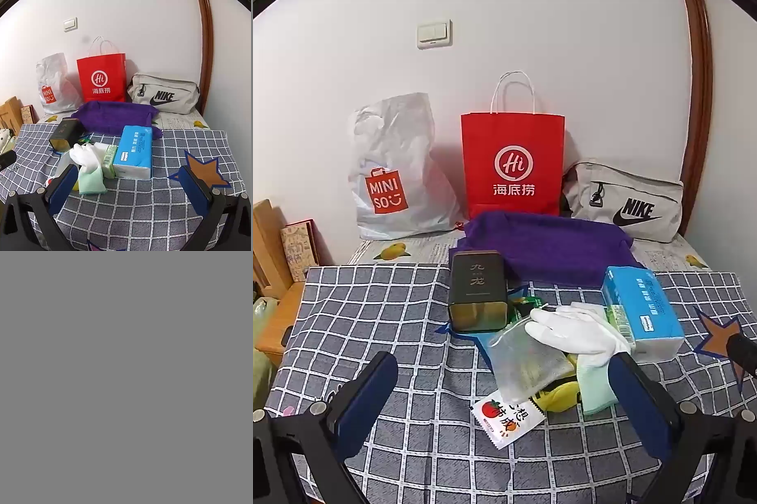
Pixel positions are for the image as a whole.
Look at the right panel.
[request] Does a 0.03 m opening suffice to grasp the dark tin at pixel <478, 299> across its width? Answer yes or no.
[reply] No
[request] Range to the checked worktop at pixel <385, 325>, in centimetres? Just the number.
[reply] 35.8
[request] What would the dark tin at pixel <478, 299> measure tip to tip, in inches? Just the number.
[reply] 5.1
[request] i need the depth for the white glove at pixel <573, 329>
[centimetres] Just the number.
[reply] 27.8
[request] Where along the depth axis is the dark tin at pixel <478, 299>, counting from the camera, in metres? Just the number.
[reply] 0.324
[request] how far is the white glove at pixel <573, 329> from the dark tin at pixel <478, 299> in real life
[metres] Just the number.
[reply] 0.127
